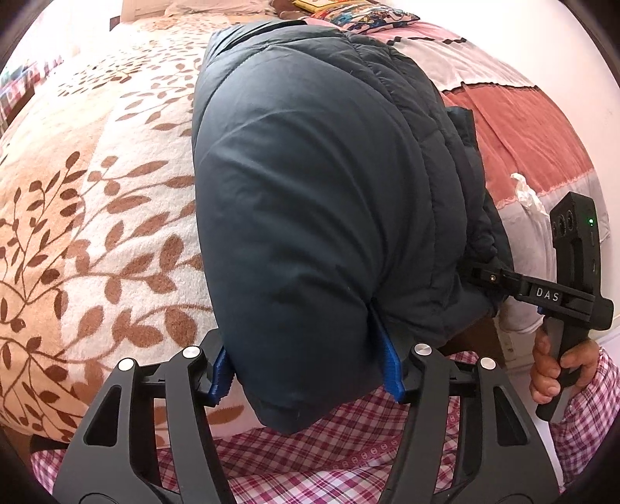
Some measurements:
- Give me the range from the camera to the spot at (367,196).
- 0.102 meters
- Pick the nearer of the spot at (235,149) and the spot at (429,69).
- The spot at (235,149)
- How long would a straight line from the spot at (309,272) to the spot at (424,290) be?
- 0.085 meters
